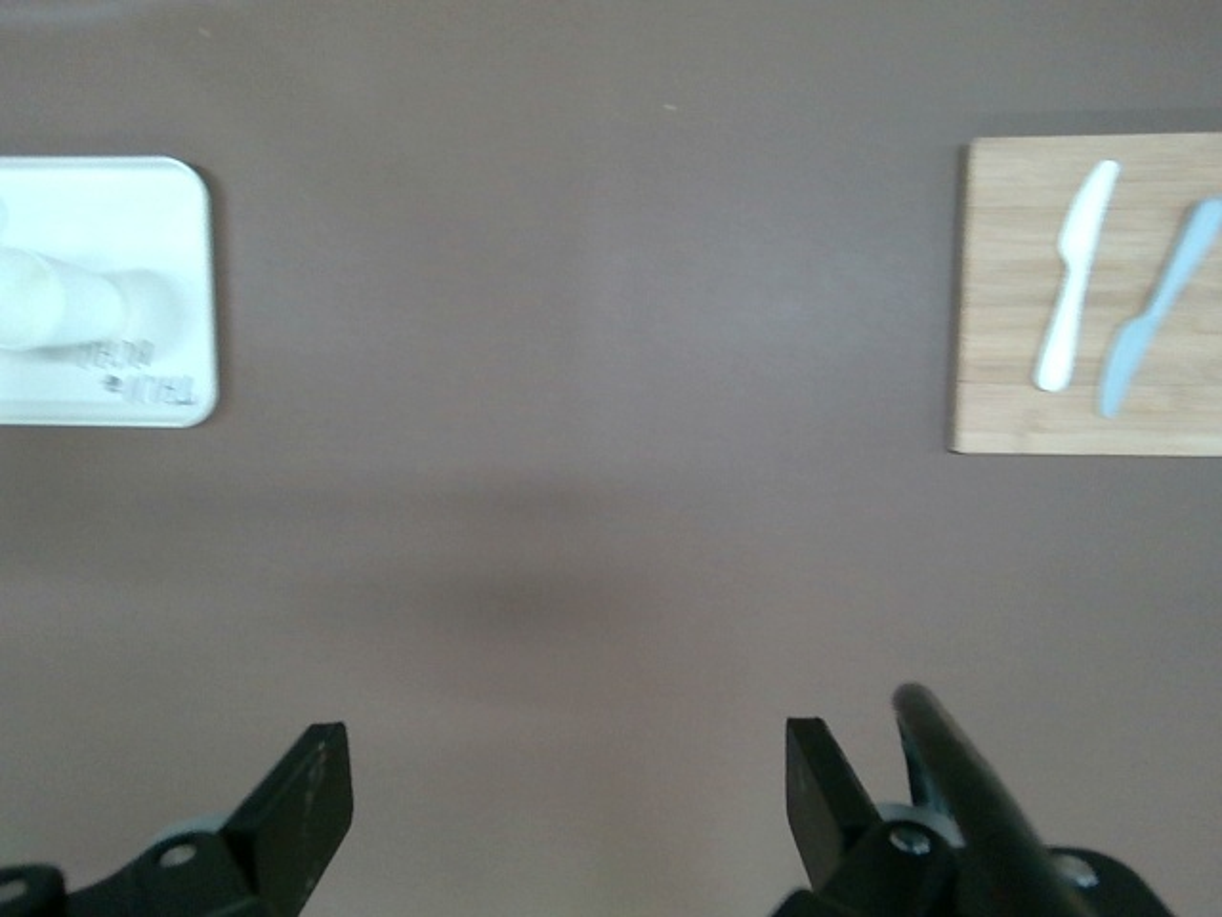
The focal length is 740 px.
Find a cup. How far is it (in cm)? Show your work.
Pixel: (58, 304)
Opposite edges: (63, 262), (63, 346)
Apparent span = 346 - 262 = 84 px
Actual span ≈ 6.7 cm
Distance = focal length × actual span / apparent span = 740 × 6.7 / 84 = 59.0 cm
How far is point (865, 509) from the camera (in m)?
0.599
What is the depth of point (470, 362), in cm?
61.0
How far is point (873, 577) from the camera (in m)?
0.604
